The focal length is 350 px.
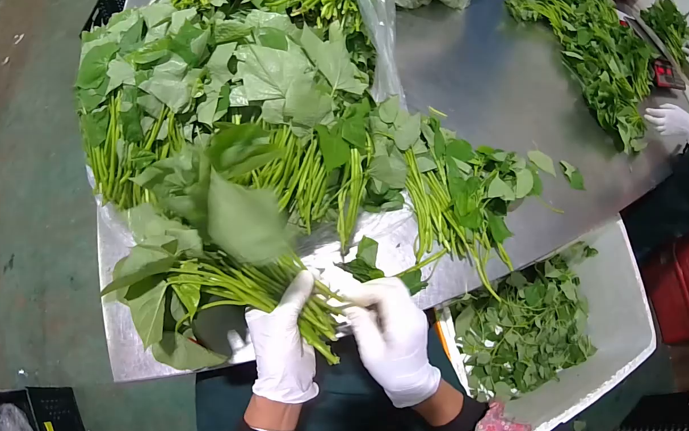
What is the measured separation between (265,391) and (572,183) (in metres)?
0.67

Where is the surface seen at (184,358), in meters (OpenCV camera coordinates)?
(-0.153, 0.143, 0.296)

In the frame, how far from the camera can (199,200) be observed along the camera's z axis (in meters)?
0.23

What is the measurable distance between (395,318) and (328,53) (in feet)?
1.06

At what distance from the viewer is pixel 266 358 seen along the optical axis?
0.995 feet

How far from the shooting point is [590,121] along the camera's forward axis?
2.358ft

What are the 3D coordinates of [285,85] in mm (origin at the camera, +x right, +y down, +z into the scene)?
(-67, -147, 374)

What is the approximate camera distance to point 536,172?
0.61 m

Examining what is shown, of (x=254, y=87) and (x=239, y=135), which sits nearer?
(x=239, y=135)

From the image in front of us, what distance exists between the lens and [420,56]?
2.761ft

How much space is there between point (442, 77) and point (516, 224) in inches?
15.72

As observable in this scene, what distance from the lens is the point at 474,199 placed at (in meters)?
0.53

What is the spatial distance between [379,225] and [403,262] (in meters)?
0.07

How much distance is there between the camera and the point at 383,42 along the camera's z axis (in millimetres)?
535

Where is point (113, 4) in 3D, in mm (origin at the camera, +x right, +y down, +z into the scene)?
(-1464, -1316, 1548)

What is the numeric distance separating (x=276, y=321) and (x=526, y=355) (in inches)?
35.90

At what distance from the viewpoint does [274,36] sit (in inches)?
15.03

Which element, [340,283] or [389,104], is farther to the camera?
[389,104]

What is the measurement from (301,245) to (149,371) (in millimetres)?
311

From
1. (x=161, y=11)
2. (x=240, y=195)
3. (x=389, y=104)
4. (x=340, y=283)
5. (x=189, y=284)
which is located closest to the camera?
(x=240, y=195)

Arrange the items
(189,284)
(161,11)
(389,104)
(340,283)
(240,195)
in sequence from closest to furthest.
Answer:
(240,195), (189,284), (161,11), (340,283), (389,104)

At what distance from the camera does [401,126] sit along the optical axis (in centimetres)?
55.6

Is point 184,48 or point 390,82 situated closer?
point 184,48
